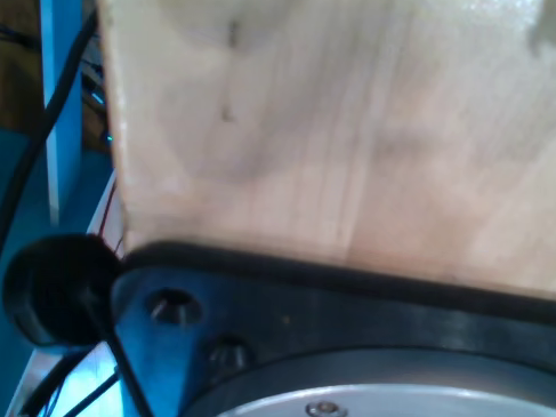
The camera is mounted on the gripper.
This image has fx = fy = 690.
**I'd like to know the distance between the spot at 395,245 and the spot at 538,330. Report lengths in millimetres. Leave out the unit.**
34

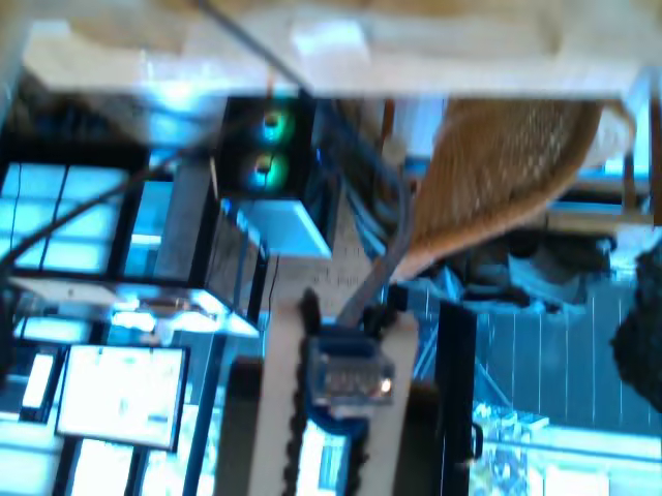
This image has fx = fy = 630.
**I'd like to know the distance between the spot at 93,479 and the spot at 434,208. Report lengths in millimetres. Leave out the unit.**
1738

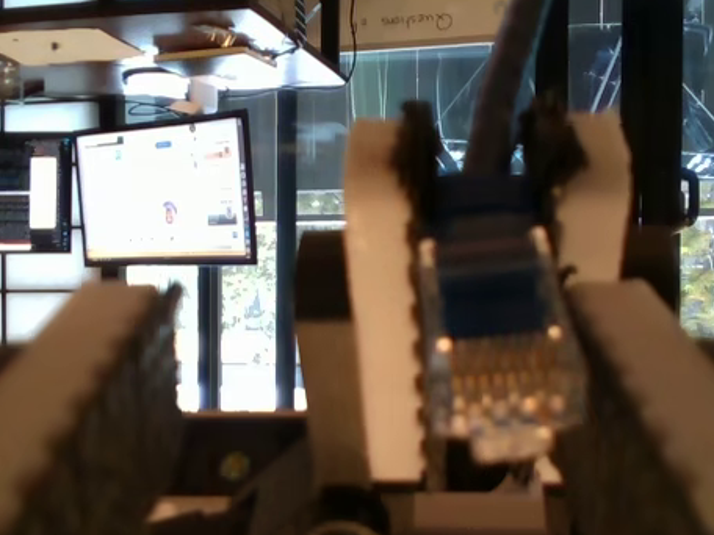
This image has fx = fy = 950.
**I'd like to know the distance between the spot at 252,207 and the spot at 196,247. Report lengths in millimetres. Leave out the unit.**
163

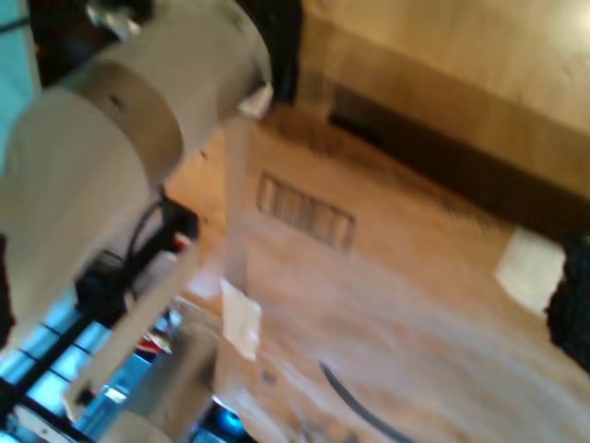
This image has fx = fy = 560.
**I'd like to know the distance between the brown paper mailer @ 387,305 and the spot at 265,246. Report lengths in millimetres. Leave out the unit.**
117

